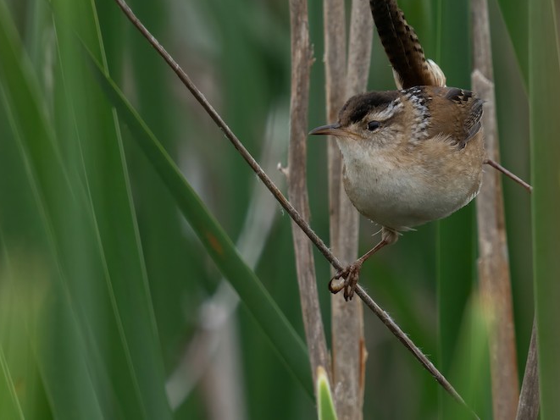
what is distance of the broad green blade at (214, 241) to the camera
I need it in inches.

~15.7in

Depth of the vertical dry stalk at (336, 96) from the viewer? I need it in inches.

~19.1in

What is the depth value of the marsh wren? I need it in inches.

~19.8in

